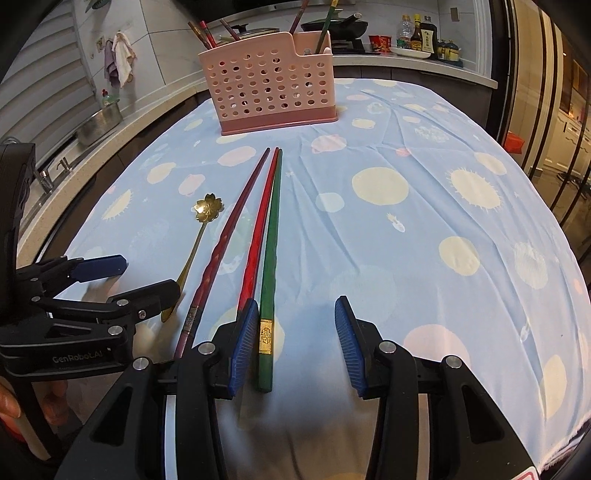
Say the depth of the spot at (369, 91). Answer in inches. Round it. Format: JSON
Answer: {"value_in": 16}
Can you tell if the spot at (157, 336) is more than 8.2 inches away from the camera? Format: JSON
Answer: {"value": false}
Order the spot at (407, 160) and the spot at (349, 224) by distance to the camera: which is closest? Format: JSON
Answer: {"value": "spot at (349, 224)"}
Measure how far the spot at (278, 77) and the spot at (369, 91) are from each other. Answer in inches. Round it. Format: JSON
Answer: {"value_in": 10}
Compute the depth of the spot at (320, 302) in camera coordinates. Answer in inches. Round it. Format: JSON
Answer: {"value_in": 5}
